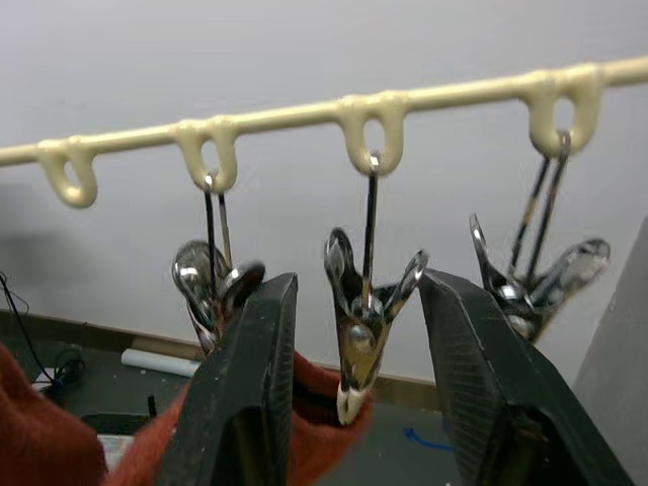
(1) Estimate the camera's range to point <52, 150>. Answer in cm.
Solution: around 15.5 centimeters
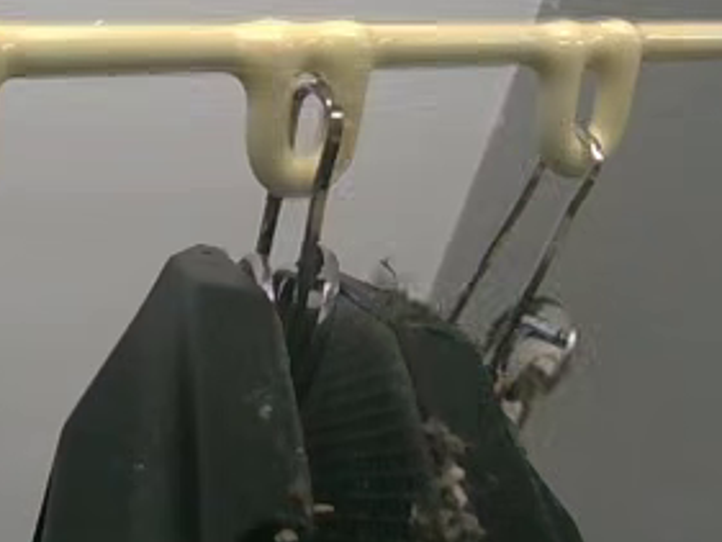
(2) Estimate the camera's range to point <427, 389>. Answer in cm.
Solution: around 7.8 centimeters
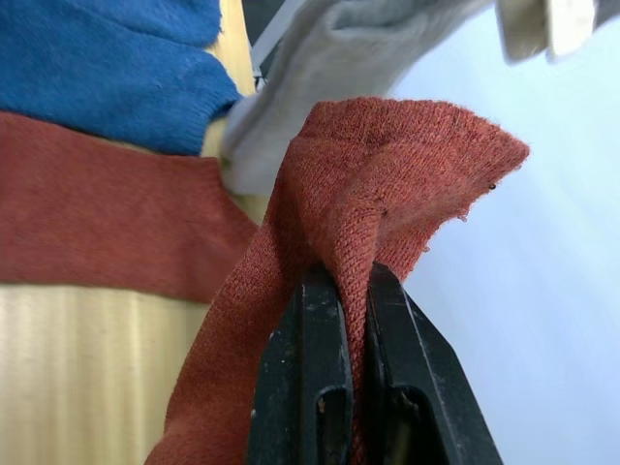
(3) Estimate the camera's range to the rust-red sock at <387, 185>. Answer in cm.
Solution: around 8.1 centimeters
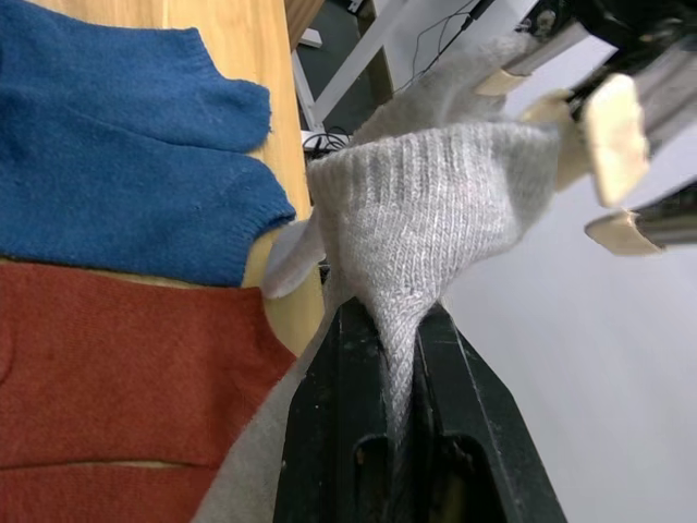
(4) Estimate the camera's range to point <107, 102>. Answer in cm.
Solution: around 25.1 centimeters
